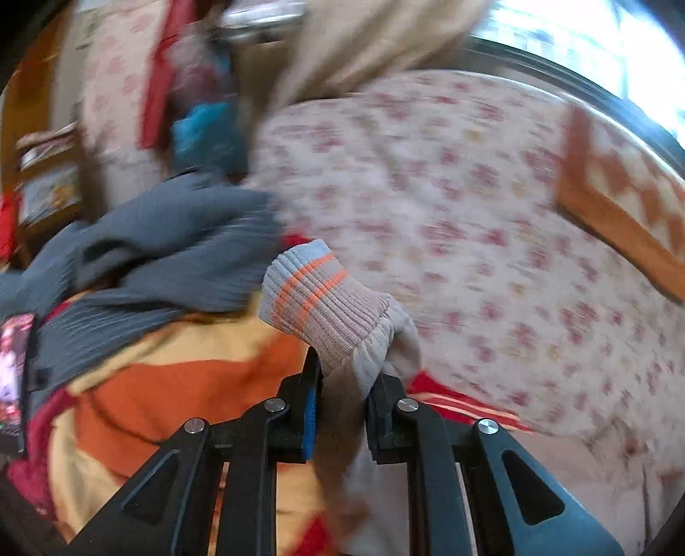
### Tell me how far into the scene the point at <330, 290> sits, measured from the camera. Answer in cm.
around 10.7 centimetres

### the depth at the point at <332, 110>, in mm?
around 437 millimetres

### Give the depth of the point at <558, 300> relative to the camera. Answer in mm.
around 289 millimetres

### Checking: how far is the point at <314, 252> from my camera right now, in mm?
around 115 millimetres

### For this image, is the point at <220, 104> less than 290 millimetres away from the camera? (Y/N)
N

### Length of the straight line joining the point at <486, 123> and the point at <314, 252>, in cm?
around 39.1 centimetres

